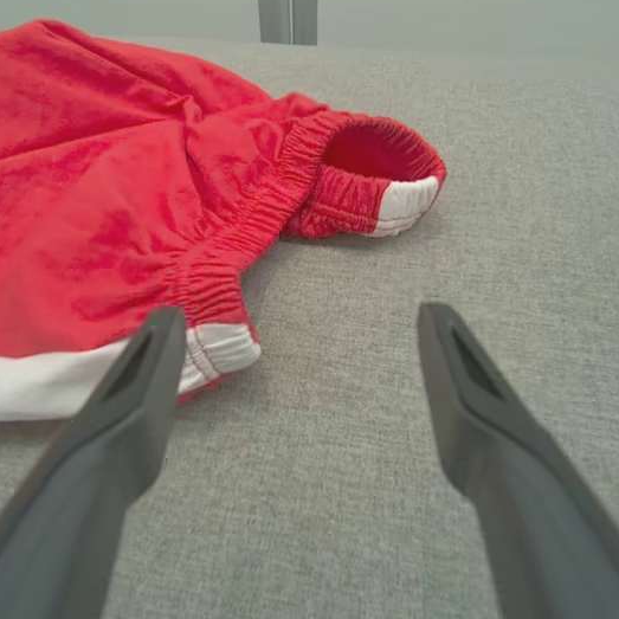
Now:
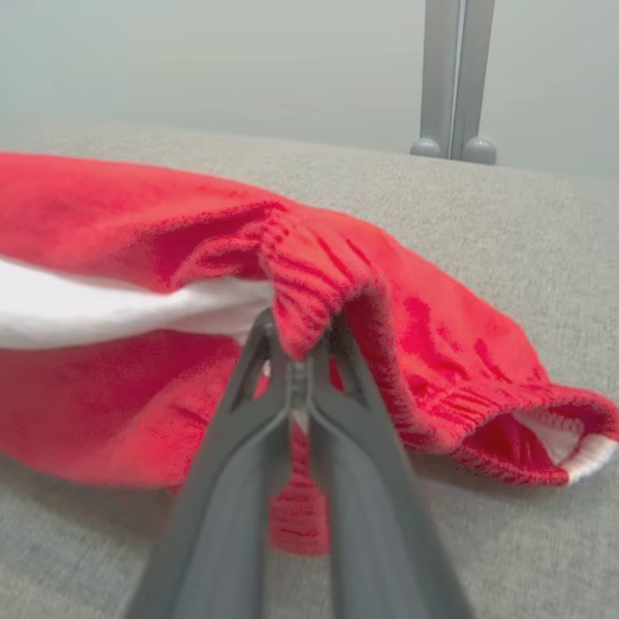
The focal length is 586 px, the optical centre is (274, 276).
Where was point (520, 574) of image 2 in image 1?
[347, 328]
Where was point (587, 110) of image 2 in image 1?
[412, 15]
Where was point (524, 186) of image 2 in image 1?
[350, 55]
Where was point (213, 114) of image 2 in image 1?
hidden
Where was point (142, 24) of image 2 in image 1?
out of view
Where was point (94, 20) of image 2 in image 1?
out of view
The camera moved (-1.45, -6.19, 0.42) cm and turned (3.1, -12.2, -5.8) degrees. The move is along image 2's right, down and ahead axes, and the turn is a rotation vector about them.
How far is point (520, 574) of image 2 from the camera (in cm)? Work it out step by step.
In image 1: (347, 328)
Lens distortion: small
Corrected for the turn = (347, 328) rotated by (-3.1, 12.2, 5.8) degrees = (472, 378)
Disparity in y = 378 - 574 = -196 px
Pixels from centre = 378 - 276 = 102 px
Depth = (focal length * move down - pixels from centre * move ahead) / disparity = (586 * (-6.19) - 102 * 0.42) / (-196) = (-3627.34 - 42.84) / (-196) = -3670.18 / (-196) = 18.7 cm
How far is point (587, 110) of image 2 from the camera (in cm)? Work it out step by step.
In image 1: (412, 15)
Lens distortion: small
Corrected for the turn = (412, 15) rotated by (-3.1, 12.2, 5.8) degrees = (574, 55)
Disparity in y = 55 - 110 = -55 px
Pixels from centre = 55 - 276 = -221 px
Depth = (focal length * move down - pixels from centre * move ahead) / disparity = (586 * (-6.19) - (-221) * 0.42) / (-55) = (-3627.34 - (-92.82)) / (-55) = -3534.52 / (-55) = 64.3 cm
